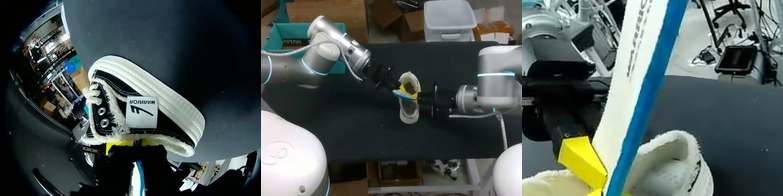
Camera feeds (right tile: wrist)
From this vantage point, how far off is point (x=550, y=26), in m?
Approximately 0.229 m.
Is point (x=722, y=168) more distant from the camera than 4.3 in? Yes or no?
yes
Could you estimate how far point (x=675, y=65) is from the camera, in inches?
Looks like 78.6 in.
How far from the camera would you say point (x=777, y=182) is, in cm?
I'd estimate 14.9 cm.
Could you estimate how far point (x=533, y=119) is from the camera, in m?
I'd say 0.182 m.
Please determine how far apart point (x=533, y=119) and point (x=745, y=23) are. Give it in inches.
Looks like 91.0 in.
